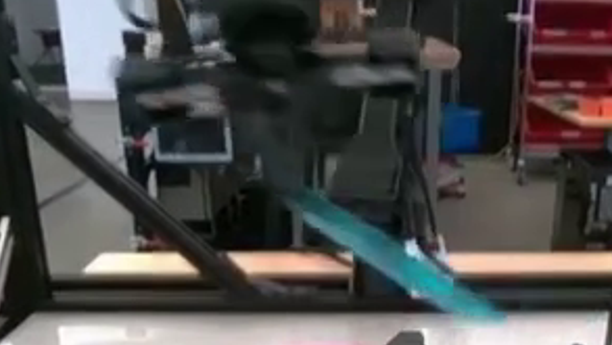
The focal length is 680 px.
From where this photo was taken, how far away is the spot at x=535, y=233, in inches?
121.7 in
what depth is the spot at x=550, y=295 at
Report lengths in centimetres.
67.5 cm
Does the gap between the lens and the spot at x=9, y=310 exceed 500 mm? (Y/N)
Y
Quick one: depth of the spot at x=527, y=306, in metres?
0.668 m
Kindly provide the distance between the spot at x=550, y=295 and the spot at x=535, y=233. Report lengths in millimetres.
2563 mm
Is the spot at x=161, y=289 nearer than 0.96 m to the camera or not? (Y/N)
Y
